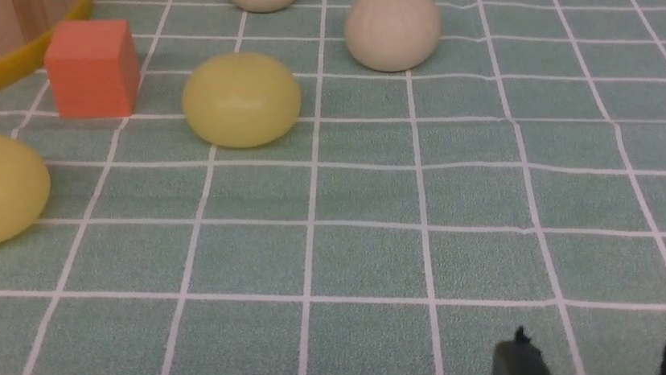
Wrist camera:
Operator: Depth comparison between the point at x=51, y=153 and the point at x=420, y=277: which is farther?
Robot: the point at x=51, y=153
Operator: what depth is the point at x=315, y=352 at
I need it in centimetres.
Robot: 26.1 cm
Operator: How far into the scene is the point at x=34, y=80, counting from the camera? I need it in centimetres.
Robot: 39.1 cm
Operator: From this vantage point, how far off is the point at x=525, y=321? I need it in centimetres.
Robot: 27.1 cm
